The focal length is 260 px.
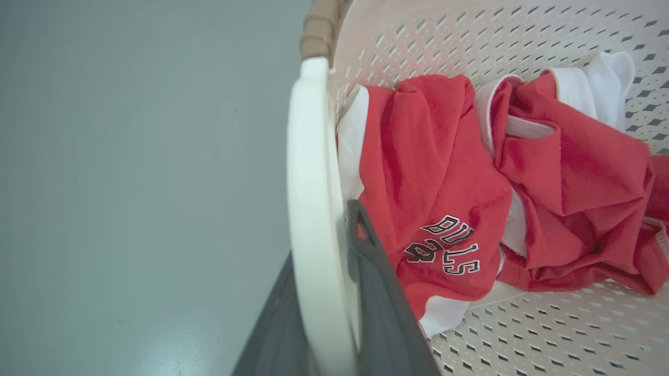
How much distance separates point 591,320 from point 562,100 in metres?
0.153

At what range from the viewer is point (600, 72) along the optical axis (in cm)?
16.8

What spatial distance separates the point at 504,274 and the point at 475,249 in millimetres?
65

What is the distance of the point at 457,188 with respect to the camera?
155mm

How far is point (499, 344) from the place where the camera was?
0.522 feet

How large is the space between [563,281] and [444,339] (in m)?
0.113

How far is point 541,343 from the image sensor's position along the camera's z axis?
0.153 m

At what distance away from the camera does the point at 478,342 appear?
0.164m

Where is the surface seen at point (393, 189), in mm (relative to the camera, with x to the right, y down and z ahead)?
(33, -5, 141)

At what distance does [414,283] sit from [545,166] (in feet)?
0.364

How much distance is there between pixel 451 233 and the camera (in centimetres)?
15.3

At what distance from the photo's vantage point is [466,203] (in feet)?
0.518

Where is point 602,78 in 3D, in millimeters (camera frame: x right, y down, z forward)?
(191, -86, 168)

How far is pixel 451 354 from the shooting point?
16.0 cm

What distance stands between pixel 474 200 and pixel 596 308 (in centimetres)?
12.6

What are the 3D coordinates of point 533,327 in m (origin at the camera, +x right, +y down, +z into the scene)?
(0.136, 0.088, 0.166)

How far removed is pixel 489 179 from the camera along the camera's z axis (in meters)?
0.161

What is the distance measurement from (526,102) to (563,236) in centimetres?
9.9
